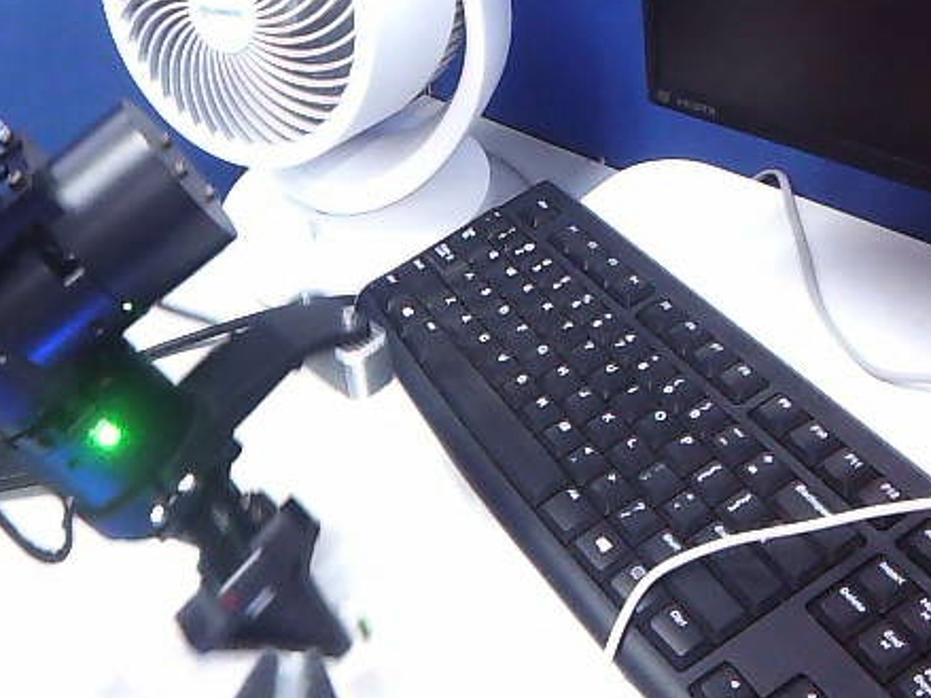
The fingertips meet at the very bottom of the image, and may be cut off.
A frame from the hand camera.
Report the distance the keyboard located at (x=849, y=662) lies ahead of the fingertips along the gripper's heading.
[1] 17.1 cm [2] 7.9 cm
[1]
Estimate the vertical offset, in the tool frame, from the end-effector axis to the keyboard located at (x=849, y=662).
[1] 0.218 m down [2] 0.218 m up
[1]
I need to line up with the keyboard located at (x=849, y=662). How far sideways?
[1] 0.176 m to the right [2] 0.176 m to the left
[1]
